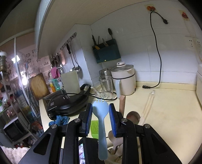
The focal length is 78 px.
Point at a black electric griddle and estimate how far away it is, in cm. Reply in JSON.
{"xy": [71, 102], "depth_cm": 43.5}
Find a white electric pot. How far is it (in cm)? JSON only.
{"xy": [125, 82], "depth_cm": 46.9}
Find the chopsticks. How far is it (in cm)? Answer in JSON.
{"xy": [147, 107], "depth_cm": 34.0}
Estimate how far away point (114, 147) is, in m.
0.136
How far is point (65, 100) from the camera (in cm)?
47.2
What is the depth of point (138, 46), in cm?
44.7
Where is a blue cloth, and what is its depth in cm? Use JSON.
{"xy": [59, 119], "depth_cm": 36.3}
